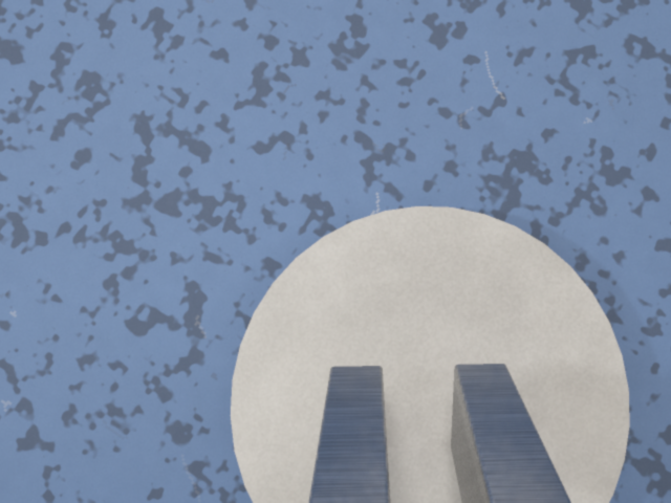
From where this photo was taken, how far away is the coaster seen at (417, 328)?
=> 14.1 centimeters
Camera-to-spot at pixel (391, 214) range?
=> 14.5 centimeters
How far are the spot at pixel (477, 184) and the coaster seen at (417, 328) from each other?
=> 3.7 centimeters
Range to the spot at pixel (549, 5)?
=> 15.4 centimeters
